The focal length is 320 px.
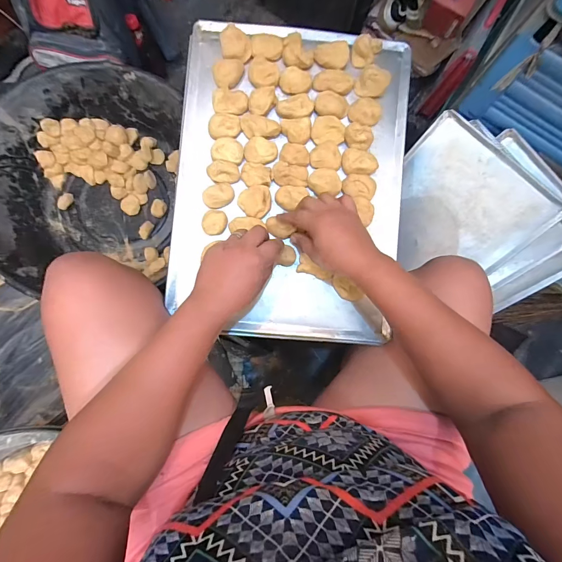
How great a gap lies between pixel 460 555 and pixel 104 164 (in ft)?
3.201

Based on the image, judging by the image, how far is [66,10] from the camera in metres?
0.695

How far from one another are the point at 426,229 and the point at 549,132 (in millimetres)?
292

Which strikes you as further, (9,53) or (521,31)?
(9,53)

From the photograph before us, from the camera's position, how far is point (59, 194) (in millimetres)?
839

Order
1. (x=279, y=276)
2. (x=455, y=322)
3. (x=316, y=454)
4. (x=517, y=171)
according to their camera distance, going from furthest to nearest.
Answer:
(x=517, y=171), (x=279, y=276), (x=455, y=322), (x=316, y=454)

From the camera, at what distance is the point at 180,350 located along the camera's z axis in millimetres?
333

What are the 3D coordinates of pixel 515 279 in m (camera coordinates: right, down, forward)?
(0.542, -0.003, 0.731)

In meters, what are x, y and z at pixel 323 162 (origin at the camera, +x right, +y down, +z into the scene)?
(0.062, -0.174, 0.463)

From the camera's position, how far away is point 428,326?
34.4cm

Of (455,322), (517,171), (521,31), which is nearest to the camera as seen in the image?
(455,322)

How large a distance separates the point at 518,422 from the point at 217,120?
1.637 feet

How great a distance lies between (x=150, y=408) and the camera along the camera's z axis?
0.986ft

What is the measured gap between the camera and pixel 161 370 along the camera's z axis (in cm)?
32.1

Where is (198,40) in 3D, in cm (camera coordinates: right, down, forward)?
(-12.3, -36.1, 47.4)

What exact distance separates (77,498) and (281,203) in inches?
15.27

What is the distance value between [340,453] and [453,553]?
0.128m

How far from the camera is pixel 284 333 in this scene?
0.460 metres

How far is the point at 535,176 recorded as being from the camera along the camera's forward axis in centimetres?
66.9

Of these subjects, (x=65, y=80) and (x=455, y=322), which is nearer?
(x=455, y=322)

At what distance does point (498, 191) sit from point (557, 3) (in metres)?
0.309

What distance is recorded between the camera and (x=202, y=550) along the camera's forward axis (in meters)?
0.206

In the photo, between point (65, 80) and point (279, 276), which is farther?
point (65, 80)
